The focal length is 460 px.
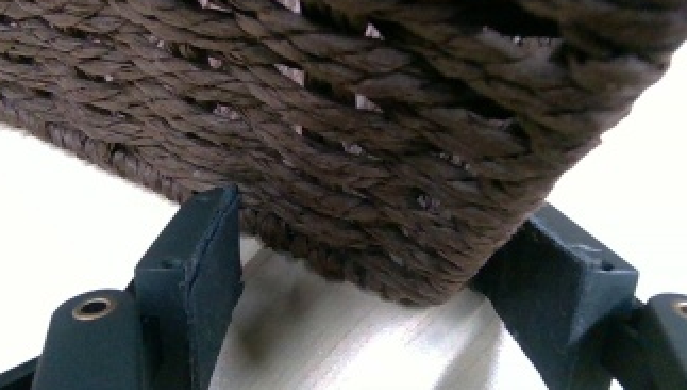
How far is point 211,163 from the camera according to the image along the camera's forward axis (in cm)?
9.4

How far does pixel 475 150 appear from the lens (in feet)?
0.205

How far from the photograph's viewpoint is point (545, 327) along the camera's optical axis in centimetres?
7.6

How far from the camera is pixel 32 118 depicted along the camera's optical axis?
0.379 ft

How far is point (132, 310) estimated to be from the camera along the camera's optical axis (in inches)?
2.46

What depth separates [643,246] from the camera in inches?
4.49

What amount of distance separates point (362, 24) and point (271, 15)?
1.3 centimetres

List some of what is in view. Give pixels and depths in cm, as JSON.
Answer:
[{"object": "basket", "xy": [381, 107], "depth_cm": 6.7}]

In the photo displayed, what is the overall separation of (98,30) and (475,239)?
0.247ft

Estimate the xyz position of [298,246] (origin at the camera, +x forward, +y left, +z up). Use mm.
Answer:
(103, 10, -11)

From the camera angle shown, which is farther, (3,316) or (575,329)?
(3,316)

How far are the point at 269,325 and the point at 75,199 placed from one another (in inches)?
2.35

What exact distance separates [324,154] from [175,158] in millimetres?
39

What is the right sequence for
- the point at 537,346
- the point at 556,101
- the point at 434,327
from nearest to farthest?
the point at 556,101 < the point at 537,346 < the point at 434,327

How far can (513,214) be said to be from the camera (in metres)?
0.068

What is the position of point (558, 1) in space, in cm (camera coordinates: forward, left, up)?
(4.8, -2.2, 2.0)

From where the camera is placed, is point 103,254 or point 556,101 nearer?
point 556,101

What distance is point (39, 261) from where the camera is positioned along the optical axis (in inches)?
4.10
